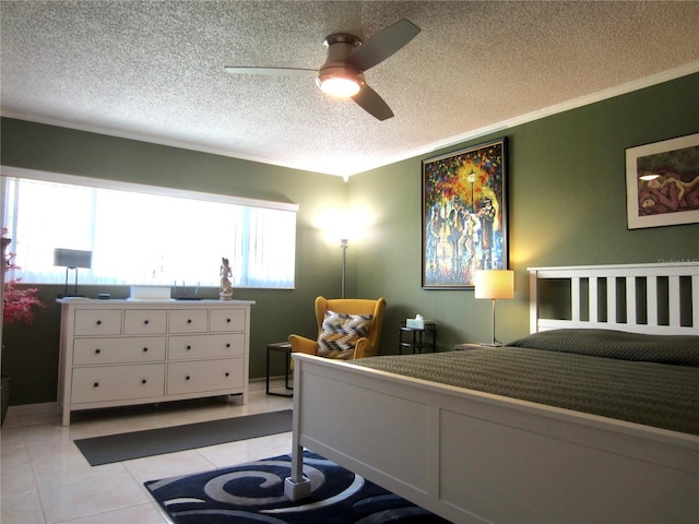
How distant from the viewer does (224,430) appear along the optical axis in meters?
3.52

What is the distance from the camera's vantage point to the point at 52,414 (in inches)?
154

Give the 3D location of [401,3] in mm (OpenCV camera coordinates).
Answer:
(252, -1254, 2377)

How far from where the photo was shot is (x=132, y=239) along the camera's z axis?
4.38 metres

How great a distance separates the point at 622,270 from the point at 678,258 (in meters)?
0.33

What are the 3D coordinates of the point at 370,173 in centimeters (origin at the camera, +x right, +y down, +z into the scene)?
(24, -99, 543)

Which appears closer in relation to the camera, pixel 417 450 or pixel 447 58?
pixel 417 450

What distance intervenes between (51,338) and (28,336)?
0.16 m

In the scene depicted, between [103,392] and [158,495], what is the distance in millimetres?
1635

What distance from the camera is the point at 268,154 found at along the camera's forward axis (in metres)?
5.02

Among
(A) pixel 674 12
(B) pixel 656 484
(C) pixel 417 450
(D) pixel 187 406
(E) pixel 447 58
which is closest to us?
(B) pixel 656 484

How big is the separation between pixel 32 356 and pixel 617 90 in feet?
15.7

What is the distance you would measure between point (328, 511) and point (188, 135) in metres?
3.45

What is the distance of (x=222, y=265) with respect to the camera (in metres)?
4.64

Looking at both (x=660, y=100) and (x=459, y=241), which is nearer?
(x=660, y=100)

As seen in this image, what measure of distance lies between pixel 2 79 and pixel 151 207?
1.51m

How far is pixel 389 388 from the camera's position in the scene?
1889mm

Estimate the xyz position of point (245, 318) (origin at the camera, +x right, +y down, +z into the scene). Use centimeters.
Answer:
(-94, 51, 443)

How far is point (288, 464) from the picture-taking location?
2822 millimetres

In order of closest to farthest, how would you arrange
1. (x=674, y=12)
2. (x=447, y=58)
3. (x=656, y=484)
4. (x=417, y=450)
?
(x=656, y=484) → (x=417, y=450) → (x=674, y=12) → (x=447, y=58)

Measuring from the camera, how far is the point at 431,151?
185 inches

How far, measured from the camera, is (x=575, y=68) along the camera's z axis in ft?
9.94

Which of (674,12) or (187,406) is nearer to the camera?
(674,12)
